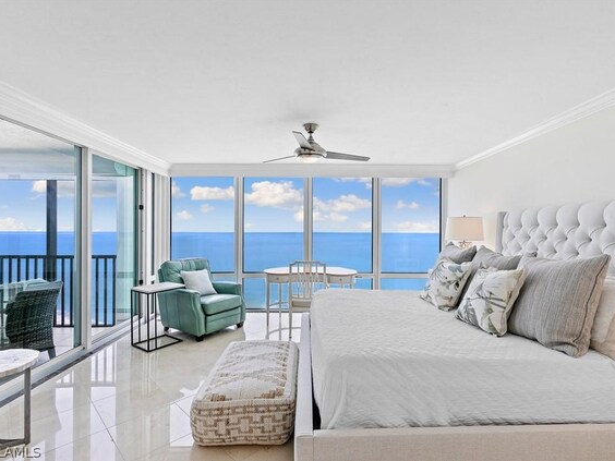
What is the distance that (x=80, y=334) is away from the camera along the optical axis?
3617 millimetres

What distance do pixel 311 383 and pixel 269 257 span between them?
12.1ft

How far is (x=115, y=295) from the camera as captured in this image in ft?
14.3

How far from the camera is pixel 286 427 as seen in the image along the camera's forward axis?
208 cm

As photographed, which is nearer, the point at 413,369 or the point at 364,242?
the point at 413,369

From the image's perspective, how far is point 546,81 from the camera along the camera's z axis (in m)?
2.24

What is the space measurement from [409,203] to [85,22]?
492 cm

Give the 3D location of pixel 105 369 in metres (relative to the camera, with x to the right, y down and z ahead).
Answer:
(-1.88, 1.29, 3.21)

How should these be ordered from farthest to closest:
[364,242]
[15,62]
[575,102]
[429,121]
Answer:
[364,242], [429,121], [575,102], [15,62]

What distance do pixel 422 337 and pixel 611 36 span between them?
73.1 inches

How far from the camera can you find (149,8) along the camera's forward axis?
153 centimetres

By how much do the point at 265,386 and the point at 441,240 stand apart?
14.2 feet

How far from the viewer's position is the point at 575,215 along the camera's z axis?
2.63 meters

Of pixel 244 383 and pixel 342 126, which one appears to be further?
pixel 342 126

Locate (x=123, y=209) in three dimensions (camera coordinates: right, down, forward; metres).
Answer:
(-2.42, -0.27, 4.55)

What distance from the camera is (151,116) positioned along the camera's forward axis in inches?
119

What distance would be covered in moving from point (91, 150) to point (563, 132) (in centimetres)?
454

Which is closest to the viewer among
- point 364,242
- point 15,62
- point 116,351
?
point 15,62

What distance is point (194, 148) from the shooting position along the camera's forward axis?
4314 millimetres

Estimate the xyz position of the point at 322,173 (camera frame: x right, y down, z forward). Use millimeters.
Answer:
(231, -886, 5355)

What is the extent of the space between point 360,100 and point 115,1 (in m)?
1.68

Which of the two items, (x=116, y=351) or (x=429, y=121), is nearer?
(x=429, y=121)

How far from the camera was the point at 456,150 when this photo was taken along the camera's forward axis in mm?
4295
